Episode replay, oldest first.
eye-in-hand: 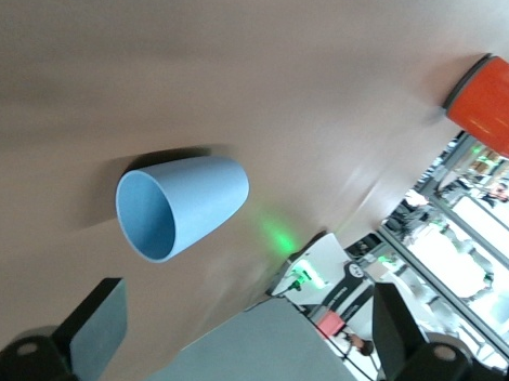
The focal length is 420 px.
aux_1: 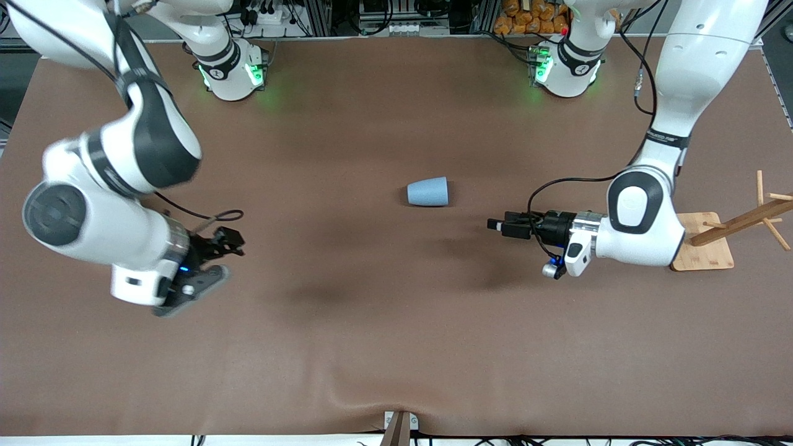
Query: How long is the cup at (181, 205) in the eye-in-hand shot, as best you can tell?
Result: 12.2 cm.
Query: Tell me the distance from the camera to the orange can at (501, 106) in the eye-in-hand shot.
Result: 93.3 cm.
